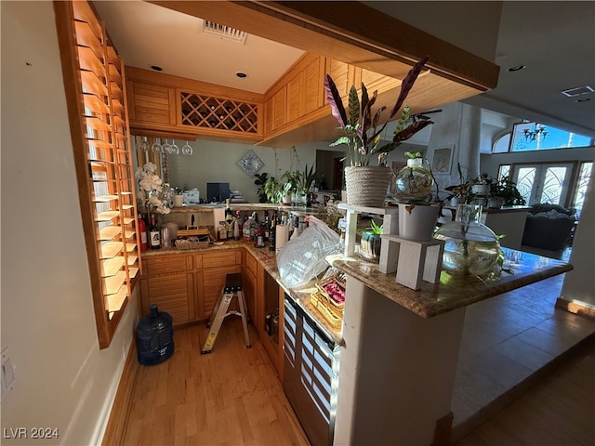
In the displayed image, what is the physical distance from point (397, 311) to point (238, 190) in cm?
660

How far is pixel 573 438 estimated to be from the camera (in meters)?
1.46

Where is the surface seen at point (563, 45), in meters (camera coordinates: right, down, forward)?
(1.88, -1.25, 1.69)

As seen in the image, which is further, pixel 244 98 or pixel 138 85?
pixel 244 98

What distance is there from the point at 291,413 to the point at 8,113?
6.48 feet

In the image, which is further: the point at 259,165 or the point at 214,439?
the point at 259,165

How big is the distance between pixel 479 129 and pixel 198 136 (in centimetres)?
511

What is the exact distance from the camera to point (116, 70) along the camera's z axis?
1532mm

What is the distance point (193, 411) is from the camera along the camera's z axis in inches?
62.2

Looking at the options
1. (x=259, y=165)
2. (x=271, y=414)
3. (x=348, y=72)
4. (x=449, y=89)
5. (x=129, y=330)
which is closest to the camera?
(x=449, y=89)

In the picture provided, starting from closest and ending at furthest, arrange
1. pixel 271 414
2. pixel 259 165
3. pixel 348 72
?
pixel 348 72
pixel 271 414
pixel 259 165

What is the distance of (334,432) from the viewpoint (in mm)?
1143

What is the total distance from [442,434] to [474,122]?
17.2ft

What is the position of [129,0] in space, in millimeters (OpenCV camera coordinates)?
(-859, -1140, 1230)

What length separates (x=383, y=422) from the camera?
3.62 ft

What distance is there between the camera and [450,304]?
0.68m

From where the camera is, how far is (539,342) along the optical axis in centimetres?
216

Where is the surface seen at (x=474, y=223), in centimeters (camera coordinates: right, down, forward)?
(66, 0, 90)

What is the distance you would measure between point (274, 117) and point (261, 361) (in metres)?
2.17

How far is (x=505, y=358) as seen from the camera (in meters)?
1.97

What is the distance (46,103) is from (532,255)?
6.74ft

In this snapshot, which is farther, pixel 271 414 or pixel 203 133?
pixel 203 133

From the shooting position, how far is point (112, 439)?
1.35 meters
